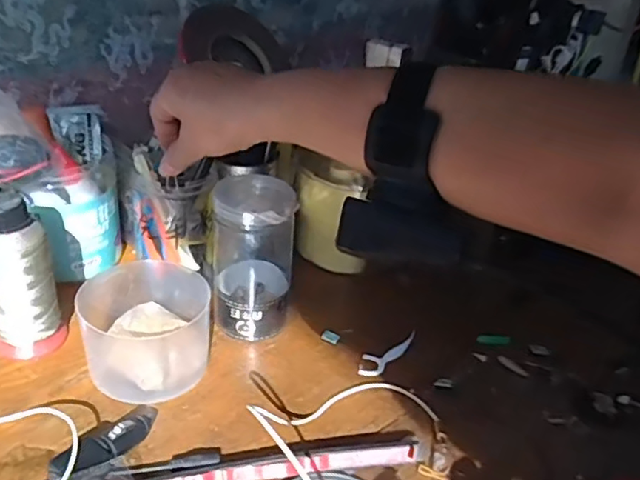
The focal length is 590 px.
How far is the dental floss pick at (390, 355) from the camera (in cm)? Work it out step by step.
Edge pixels: (358, 374), (415, 332)
Physical size ≈ 5.8 cm
Size in the image = √((415 - 358)² + (374 - 332)²) = 71 px
Depth = focal length · physical size / size in the image = 590 · 5.8 / 71 = 48.2 cm
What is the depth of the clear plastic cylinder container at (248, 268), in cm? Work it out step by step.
Edge pixels: (252, 172), (252, 343)
Physical size ≈ 14.0 cm
Size in the image = 343 - 172 = 171 px
Depth = focal length · physical size / size in the image = 590 · 14.0 / 171 = 48.3 cm
